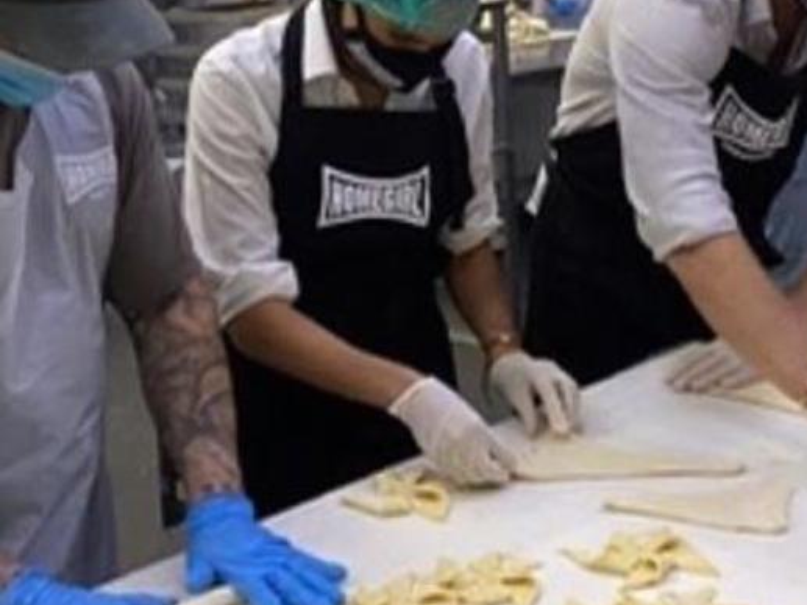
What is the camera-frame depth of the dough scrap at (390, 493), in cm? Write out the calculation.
Edge pixels: (343, 494), (452, 498)
Real span across the line of sight ≈ 10.1 cm
Span in pixels = sqrt((452 - 343)^2 + (498 - 494)^2) = 109 px
Focal length ≈ 1490 px
Depth = focal length * real span / span in pixels = 1490 * 10.1 / 109 = 138.1 cm
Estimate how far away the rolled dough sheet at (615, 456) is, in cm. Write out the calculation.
Edge pixels: (514, 471), (742, 463)
Real span across the line of sight ≈ 22.1 cm
Span in pixels = sqrt((742 - 514)^2 + (471 - 463)^2) = 228 px
Depth = focal length * real span / span in pixels = 1490 * 22.1 / 228 = 144.4 cm
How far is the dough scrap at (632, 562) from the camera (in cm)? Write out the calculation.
Edge pixels: (575, 565), (701, 554)
Real span across the line of sight ≈ 10.5 cm
Span in pixels = sqrt((701 - 575)^2 + (565 - 554)^2) = 126 px
Depth = focal length * real span / span in pixels = 1490 * 10.5 / 126 = 124.2 cm
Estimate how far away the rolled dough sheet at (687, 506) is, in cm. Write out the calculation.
Edge pixels: (607, 498), (791, 519)
Real span across the line of sight ≈ 16.5 cm
Span in pixels = sqrt((791 - 607)^2 + (519 - 498)^2) = 185 px
Depth = focal length * real span / span in pixels = 1490 * 16.5 / 185 = 132.9 cm
